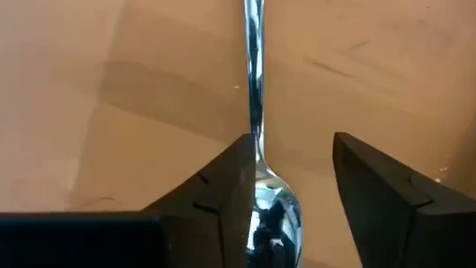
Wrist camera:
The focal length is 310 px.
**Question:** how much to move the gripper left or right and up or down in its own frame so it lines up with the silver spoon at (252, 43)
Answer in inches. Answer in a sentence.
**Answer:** To line the gripper up with the silver spoon at (252, 43) in its own frame, it should move 0.7 in to the left and 1.3 in up.

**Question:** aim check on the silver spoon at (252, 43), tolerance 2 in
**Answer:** Yes

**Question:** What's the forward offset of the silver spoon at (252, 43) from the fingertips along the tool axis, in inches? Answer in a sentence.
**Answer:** The fingertips would draw even with the silver spoon at (252, 43) after a forward move of 1.2 in.

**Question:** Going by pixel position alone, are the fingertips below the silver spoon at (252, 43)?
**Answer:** Yes.

